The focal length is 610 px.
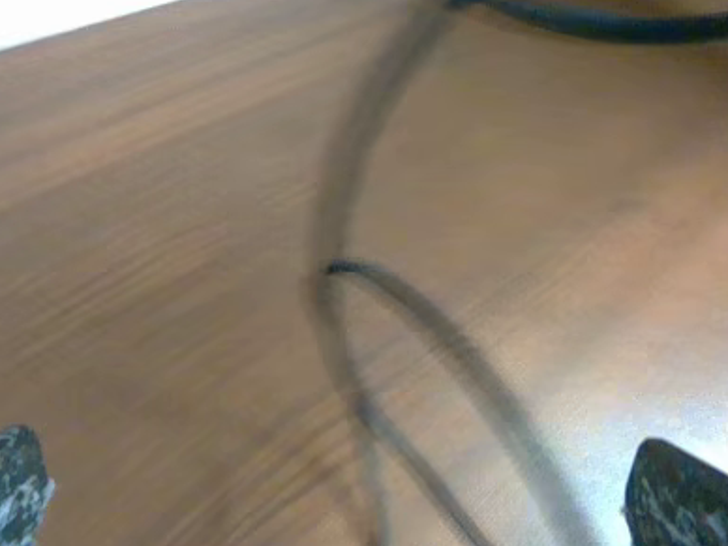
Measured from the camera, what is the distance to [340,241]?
454 millimetres

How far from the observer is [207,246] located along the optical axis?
0.419 metres

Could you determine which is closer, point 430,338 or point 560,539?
point 560,539

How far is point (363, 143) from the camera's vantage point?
1.698 feet

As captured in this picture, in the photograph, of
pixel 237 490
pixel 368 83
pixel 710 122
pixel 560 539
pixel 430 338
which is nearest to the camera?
pixel 237 490

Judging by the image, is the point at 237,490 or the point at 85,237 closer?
the point at 237,490

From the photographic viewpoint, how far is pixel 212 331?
387mm

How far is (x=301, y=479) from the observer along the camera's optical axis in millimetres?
354

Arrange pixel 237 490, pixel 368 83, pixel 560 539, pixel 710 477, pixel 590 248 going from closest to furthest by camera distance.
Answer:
pixel 710 477, pixel 237 490, pixel 560 539, pixel 590 248, pixel 368 83

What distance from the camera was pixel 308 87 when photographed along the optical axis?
1.763 ft

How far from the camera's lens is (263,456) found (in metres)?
0.355

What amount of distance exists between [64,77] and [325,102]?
21.2cm

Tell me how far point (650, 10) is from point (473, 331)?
2.031 feet

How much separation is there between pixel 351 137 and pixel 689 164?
1.213ft

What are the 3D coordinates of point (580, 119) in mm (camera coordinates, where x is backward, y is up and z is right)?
(-626, 159, 222)

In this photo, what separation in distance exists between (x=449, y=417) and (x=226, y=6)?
0.428 meters

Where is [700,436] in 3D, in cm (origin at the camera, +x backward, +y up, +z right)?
(-45.0, -11.8, 24.4)

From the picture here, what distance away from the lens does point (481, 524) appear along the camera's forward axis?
1.212 ft

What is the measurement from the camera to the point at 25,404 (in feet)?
1.090

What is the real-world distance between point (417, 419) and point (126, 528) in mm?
180

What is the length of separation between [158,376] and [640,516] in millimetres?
314

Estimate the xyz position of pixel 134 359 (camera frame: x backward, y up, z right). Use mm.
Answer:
(-364, -52, -138)

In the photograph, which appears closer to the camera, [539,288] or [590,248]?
[539,288]
